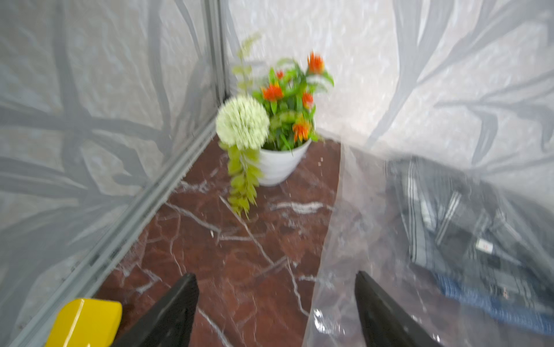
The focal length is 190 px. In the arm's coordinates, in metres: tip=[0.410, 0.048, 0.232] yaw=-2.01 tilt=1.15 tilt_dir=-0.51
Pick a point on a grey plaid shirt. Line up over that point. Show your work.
Grey plaid shirt: pixel (479, 234)
Spot straight below the gripper: (251, 316)
Gap right in the image ≈ 0.372 m
Gap up in the image ≈ 0.104 m
Image right, in the arm's axes = (cos(yaw), sin(yaw)) = (cos(-2.01), sin(-2.01)) = (-0.425, -0.905)
Image up, in the arm's axes = (-sin(yaw), cos(yaw)) = (0.905, -0.425)
Move = gap right × image right + gap up × image up = 0.372 × (-0.425, -0.905) + 0.104 × (0.905, -0.425) = (-0.064, -0.381) m
Target = tip + move = (0.410, 0.048) + (-0.064, -0.381) = (0.346, -0.333) m
Distance to move = √((-0.064)² + (-0.381)²) = 0.386 m
Lined up before moving (within 0.02 m)? 0.386 ≥ 0.02, so no
